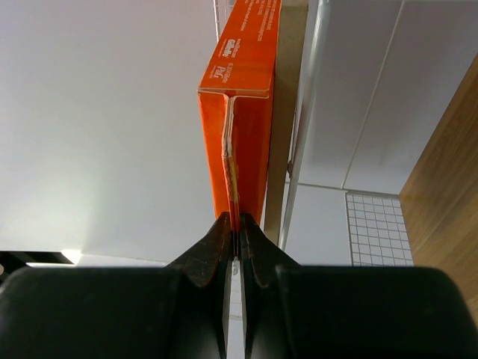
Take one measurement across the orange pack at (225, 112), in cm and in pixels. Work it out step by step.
Physical span ≈ 2.5 cm
Edge pixels: (200, 110), (271, 116)
Apparent span = √((271 - 200)² + (116 - 110)²) = 71 px
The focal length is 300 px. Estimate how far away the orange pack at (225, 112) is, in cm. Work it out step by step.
Distance from the camera = focal length · physical span / apparent span = 300 · 2.5 / 71 = 10.6 cm
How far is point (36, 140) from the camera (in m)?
0.439
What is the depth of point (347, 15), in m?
0.256
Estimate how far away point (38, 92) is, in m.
0.368
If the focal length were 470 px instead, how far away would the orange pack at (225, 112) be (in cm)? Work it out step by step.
Distance from the camera = focal length · physical span / apparent span = 470 · 2.5 / 71 = 16.5 cm
